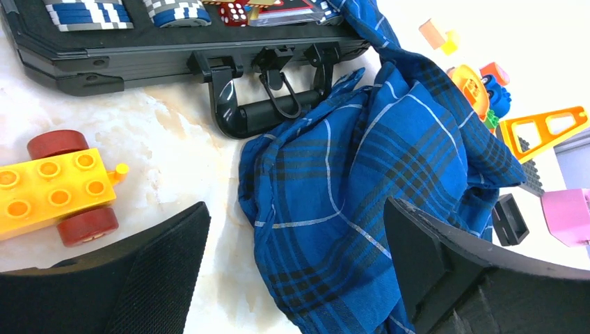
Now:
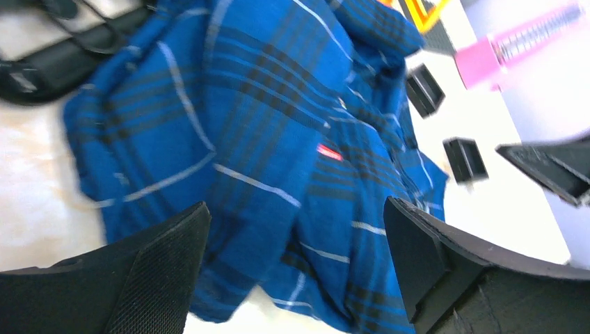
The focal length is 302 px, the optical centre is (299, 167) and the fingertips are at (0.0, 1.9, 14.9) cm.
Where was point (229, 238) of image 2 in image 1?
[351, 285]
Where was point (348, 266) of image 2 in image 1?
out of view
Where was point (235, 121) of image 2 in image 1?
[377, 196]
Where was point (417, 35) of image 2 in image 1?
[520, 169]
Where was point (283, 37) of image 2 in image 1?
[424, 145]
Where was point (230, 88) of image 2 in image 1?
[378, 171]
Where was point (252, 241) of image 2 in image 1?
[371, 295]
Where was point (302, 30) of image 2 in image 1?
[438, 143]
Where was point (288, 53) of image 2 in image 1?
[426, 159]
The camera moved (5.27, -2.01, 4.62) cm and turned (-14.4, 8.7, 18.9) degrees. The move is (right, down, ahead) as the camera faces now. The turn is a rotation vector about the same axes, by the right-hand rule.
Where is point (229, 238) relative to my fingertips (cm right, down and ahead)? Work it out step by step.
In image 1: (351, 285)
Lens distortion: small
Without the rotation = (351, 285) rotated by (14.4, -8.7, -18.9) degrees = (324, 190)
Parallax in x = 324 - 229 = 95 px
Pixels from centre = 324 - 299 = 25 px
Depth = (focal length · move right - pixels from centre · move ahead) / parallax = (302 · 5.27 - 25 · 4.62) / 95 = (1591.54 - 115.5) / 95 = 1476.04 / 95 = 15.5 cm
Right of the camera = (x - centre x) · depth / focal length = (229 - 299) · 15.5 / 302 = -3.6 cm
Down from the camera = (y - centre y) · depth / focal length = (238 - 167) · 15.5 / 302 = 3.6 cm
Offset = (right, down, depth) - fingertips = (-3.6, 3.6, 15.5) - (0.0, 1.9, 14.9) = (-3.6, 1.7, 0.6) cm
Between the fingers? maybe
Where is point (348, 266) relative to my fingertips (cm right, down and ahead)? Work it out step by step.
In image 1: out of view, so can't triangulate
Estimated depth ≈ 18.2 cm
Right of the camera = (x - centre x) · depth / focal length = (348 - 299) · 18.2 / 302 = 3.0 cm
Down from the camera = (y - centre y) · depth / focal length = (266 - 167) · 18.2 / 302 = 6.0 cm
Offset = (right, down, depth) - fingertips = (3.0, 6.0, 18.2) - (0.0, 1.9, 14.9) = (3.0, 4.1, 3.3) cm
Between the fingers? no
